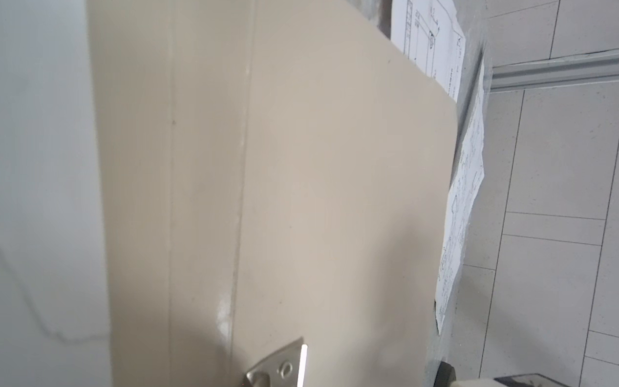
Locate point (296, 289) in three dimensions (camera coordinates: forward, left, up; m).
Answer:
(0.111, 0.005, -0.031)

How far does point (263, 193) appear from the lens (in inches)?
3.65

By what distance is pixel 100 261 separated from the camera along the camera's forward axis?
0.06 metres

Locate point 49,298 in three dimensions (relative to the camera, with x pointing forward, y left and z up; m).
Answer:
(0.051, 0.048, -0.018)

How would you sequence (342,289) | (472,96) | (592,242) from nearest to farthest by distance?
(342,289), (472,96), (592,242)

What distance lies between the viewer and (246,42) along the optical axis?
0.272ft

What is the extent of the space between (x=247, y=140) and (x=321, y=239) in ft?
0.16

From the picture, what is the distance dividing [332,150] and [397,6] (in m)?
0.11

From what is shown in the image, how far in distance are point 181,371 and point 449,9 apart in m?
0.32

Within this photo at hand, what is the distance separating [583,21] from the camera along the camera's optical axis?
554mm

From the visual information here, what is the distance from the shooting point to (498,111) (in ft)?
2.29

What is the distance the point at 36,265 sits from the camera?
0.05 m

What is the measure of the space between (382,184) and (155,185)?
120 mm

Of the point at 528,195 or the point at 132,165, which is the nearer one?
the point at 132,165

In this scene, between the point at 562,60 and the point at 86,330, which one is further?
the point at 562,60

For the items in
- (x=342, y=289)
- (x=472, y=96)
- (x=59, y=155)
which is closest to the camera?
(x=59, y=155)

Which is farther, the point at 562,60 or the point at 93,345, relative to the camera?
the point at 562,60

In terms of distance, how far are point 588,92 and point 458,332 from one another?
0.43 meters

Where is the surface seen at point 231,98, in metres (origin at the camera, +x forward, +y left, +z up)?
(0.080, 0.020, 0.021)

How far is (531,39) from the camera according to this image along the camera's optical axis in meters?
0.60

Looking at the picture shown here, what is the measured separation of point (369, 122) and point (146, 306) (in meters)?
0.12

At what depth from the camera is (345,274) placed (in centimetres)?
14.0

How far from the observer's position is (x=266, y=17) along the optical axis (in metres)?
0.09
